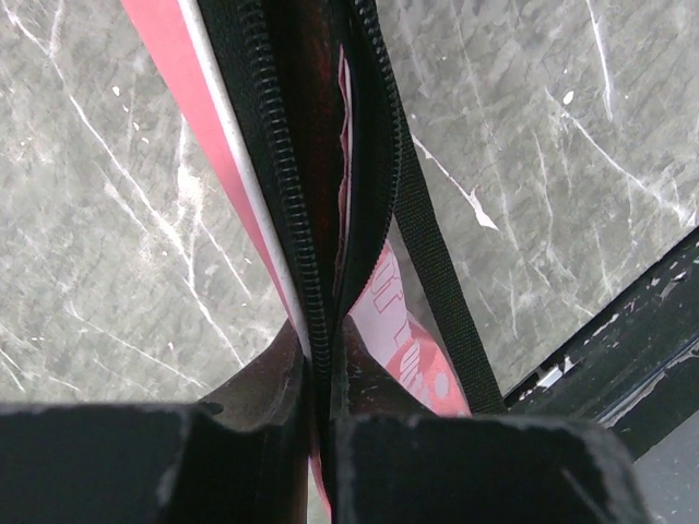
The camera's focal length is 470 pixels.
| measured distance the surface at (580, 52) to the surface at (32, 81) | 311 mm |
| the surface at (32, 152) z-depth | 262 mm |
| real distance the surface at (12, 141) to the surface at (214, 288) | 138 mm |
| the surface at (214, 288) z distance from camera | 298 mm |
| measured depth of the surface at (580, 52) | 280 mm |
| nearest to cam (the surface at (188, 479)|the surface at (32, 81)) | the surface at (188, 479) |
